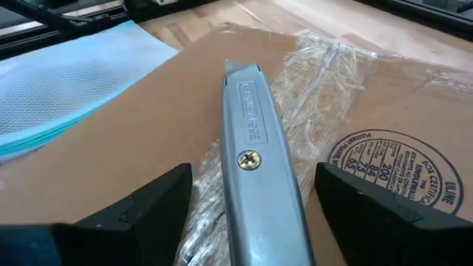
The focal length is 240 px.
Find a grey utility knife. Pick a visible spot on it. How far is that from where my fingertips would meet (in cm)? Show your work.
Where the fingertips would meet: pixel (258, 174), depth ~ 10.9 cm
Grey utility knife: pixel (268, 236), depth ~ 7.3 cm
Forward = object depth - fingertip depth = 7.3 - 10.9 = -3.6 cm
Right of the fingertips ~ 0.0 cm
Down from the fingertips ~ 1.3 cm
Straight-line distance = sqrt(forward**2 + right**2 + down**2) = sqrt((-3.6)**2 + 0.0**2 + 1.3**2) = 3.8 cm
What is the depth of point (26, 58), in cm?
34.7
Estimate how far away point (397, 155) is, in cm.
10.7
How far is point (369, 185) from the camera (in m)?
0.080
